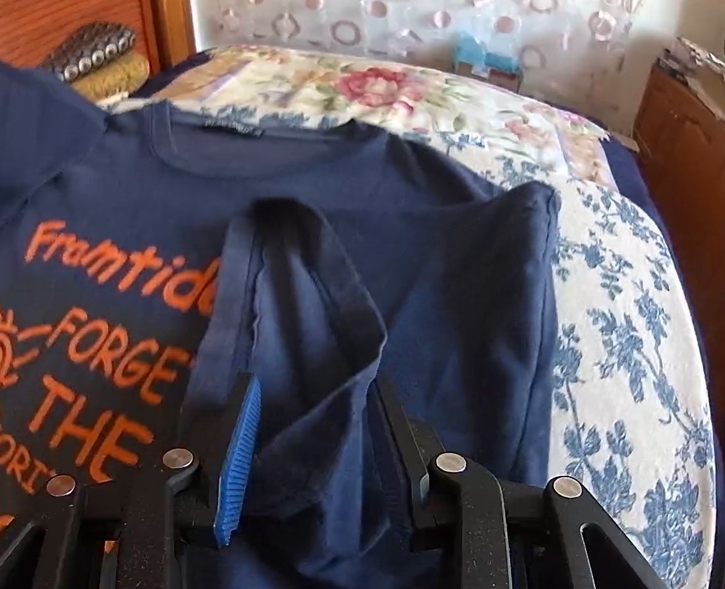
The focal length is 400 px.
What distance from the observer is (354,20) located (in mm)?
1614

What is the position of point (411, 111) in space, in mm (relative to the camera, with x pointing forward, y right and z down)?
(935, 136, -464)

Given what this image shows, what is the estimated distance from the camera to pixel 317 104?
92.1cm

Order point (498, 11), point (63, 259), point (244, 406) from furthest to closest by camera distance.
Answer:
point (498, 11), point (63, 259), point (244, 406)

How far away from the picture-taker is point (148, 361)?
156mm

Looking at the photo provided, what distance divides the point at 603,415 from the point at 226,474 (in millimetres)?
169

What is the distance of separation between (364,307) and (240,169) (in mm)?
145

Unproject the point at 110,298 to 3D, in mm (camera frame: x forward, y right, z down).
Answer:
(176, -129, 3)

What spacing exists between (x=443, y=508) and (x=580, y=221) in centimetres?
25.1

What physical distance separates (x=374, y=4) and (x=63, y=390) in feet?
6.594

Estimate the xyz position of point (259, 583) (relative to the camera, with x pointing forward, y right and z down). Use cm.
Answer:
(9.9, -2.9, 9.3)

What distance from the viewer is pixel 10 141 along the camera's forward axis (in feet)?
0.718

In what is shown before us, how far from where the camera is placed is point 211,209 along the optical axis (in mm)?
225

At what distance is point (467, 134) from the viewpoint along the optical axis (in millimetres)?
893

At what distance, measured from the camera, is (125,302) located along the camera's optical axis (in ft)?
0.575

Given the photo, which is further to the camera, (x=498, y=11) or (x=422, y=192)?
(x=498, y=11)

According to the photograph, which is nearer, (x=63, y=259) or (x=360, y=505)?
(x=360, y=505)

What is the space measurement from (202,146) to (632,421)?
1.099 ft

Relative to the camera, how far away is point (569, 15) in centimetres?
130.4

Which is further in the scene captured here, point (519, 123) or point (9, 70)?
point (519, 123)

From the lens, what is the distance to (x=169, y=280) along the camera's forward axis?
0.612ft

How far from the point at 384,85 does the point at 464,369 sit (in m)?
1.072

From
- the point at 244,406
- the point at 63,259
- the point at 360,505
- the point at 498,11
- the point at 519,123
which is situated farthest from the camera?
the point at 498,11
